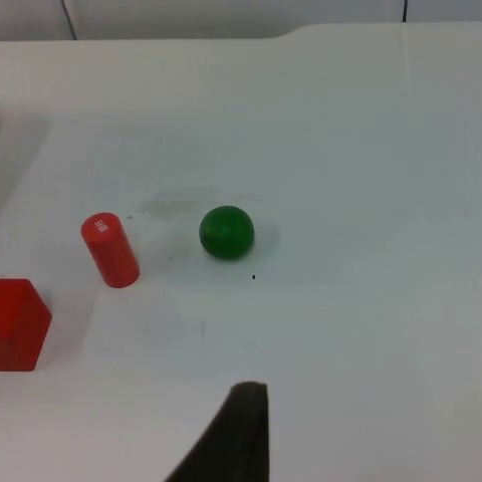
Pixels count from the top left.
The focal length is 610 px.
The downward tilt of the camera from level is 48°.
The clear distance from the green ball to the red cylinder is 51 mm.
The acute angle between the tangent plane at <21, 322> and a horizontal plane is 89°.
